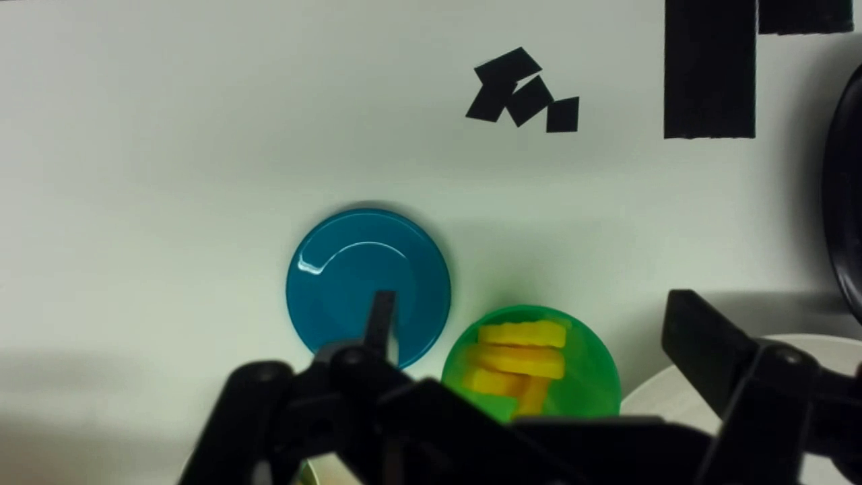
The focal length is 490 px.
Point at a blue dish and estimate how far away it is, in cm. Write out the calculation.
Pixel: (366, 253)
Edge pixels: (288, 270), (450, 299)
Size in the image = √((450 − 288)² + (299 − 270)²) = 165 px
Real size ≈ 9.9 cm
Depth = focal length × real size / size in the image = 490 × 9.9 / 165 = 29.4 cm
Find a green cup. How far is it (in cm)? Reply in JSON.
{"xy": [584, 396], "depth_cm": 23.2}
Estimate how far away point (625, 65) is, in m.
0.28
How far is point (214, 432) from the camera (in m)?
0.09
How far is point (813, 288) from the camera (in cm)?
27.6
